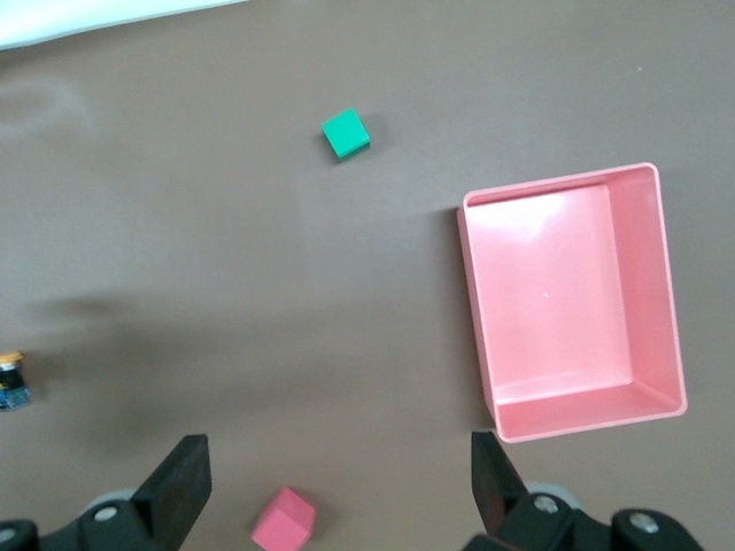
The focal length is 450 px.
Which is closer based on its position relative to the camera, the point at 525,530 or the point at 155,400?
the point at 525,530

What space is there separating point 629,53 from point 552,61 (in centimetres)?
10.9

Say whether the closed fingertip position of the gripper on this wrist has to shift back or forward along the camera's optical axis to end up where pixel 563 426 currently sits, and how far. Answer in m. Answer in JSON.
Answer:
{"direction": "forward", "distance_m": 0.414}

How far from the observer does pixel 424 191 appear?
644 mm

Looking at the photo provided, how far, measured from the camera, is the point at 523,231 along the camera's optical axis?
0.646 metres

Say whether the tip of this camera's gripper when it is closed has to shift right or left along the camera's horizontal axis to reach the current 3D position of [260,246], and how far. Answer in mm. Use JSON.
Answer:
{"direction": "left", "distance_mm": 152}

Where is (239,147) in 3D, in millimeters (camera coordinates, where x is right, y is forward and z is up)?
(-191, 645, 189)

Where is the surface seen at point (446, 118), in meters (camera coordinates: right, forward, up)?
(0.108, 0.636, 0.227)

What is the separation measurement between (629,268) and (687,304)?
0.113 meters

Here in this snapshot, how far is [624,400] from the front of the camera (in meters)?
0.617

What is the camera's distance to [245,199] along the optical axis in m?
0.650

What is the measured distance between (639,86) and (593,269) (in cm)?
26.7

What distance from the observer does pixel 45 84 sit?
2.110ft

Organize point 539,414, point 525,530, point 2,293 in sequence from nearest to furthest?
1. point 525,530
2. point 539,414
3. point 2,293

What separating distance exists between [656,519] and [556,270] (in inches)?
23.50

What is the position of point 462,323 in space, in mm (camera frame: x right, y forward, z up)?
(136, 657, -68)

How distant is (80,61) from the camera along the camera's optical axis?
64.0 cm

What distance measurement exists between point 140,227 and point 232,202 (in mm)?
144

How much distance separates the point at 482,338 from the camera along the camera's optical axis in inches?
23.15

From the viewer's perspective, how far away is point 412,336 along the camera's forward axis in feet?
2.166

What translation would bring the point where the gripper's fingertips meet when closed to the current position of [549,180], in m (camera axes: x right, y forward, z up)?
(0.228, 0.374, 0.177)

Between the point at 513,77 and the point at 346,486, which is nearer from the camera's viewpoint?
the point at 513,77

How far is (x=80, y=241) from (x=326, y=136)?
0.403 m

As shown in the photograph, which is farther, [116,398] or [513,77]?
[116,398]

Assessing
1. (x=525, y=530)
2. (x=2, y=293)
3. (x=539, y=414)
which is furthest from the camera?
(x=2, y=293)

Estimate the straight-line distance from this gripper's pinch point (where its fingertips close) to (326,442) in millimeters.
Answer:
548

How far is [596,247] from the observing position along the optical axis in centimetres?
64.5
